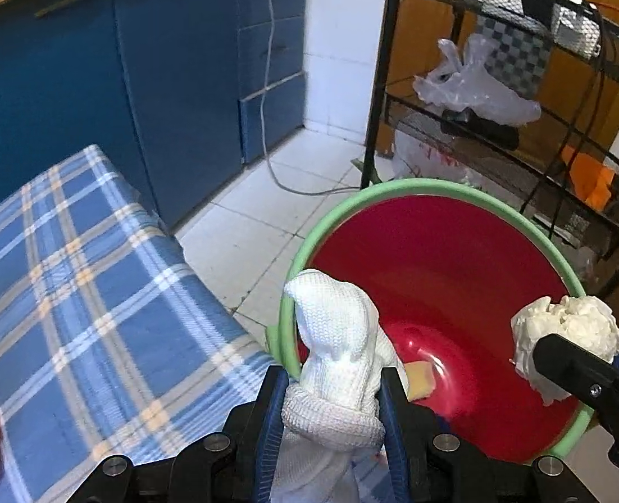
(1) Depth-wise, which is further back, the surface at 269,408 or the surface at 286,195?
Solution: Comparing the surface at 286,195 and the surface at 269,408, the more distant object is the surface at 286,195.
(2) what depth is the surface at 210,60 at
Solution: The surface at 210,60 sits 80.9 centimetres from the camera.
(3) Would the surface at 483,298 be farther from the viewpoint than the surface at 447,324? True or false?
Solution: False.
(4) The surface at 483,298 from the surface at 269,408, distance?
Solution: The straight-line distance between the surface at 483,298 and the surface at 269,408 is 31.7 centimetres.
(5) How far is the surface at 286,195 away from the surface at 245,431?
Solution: Measured point to point, the surface at 286,195 and the surface at 245,431 are 107.5 centimetres apart.
